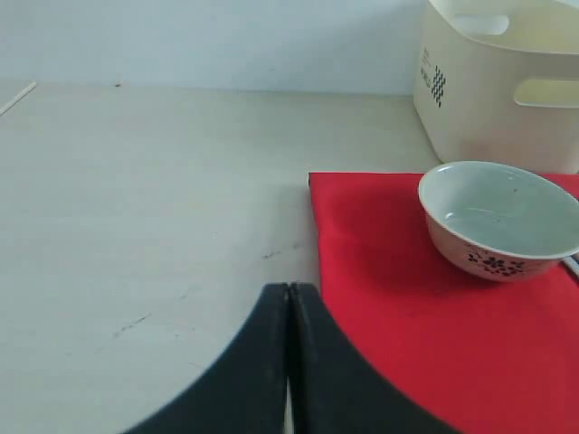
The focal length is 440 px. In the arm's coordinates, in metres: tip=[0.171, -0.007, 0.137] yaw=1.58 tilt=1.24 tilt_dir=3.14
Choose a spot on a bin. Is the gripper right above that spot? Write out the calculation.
Bin: pixel (507, 91)
Spot straight below the gripper: below the picture
Gap right in the picture ≈ 0.205 m
Gap up in the picture ≈ 0.311 m
Picture right, in the arm's axes = (cos(yaw), sin(yaw)) = (cos(1.58), sin(1.58)) = (-0.009, 1.000)
Picture up, in the arm's axes = (-sin(yaw), cos(yaw)) = (-1.000, -0.009)
Move = gap right * picture right + gap up * picture up = 0.205 * (-0.009, 1.000) + 0.311 * (-1.000, -0.009) = (-0.313, 0.202) m
New position = tip + move = (0.171, -0.007) + (-0.313, 0.202) = (-0.142, 0.195) m
Length of the move = sqrt((-0.313)^2 + 0.202^2) = 0.373 m
Lined up (within 0.02 m)? 0.373 >= 0.02, so no
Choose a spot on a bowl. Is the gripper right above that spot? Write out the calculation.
Bowl: pixel (502, 222)
Spot straight below the gripper: below the picture
Gap right in the picture ≈ 0.191 m
Gap up in the picture ≈ 0.216 m
Picture right, in the arm's axes = (cos(yaw), sin(yaw)) = (cos(1.58), sin(1.58)) = (-0.009, 1.000)
Picture up, in the arm's axes = (-sin(yaw), cos(yaw)) = (-1.000, -0.009)
Move = gap right * picture right + gap up * picture up = 0.191 * (-0.009, 1.000) + 0.216 * (-1.000, -0.009) = (-0.218, 0.189) m
New position = tip + move = (0.171, -0.007) + (-0.218, 0.189) = (-0.047, 0.182) m
Length of the move = sqrt((-0.218)^2 + 0.189^2) = 0.289 m
Lined up (within 0.02 m)? 0.289 >= 0.02, so no
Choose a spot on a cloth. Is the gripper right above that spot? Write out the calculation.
Cloth: pixel (435, 344)
Spot straight below the gripper: below the picture
Gap right in the picture ≈ 0.104 m
Gap up in the picture ≈ 0.100 m
Picture right, in the arm's axes = (cos(yaw), sin(yaw)) = (cos(1.58), sin(1.58)) = (-0.009, 1.000)
Picture up, in the arm's axes = (-sin(yaw), cos(yaw)) = (-1.000, -0.009)
Move = gap right * picture right + gap up * picture up = 0.104 * (-0.009, 1.000) + 0.100 * (-1.000, -0.009) = (-0.101, 0.103) m
New position = tip + move = (0.171, -0.007) + (-0.101, 0.103) = (0.070, 0.096) m
Length of the move = sqrt((-0.101)^2 + 0.103^2) = 0.144 m
Lined up (within 0.02 m)? 0.144 >= 0.02, so no
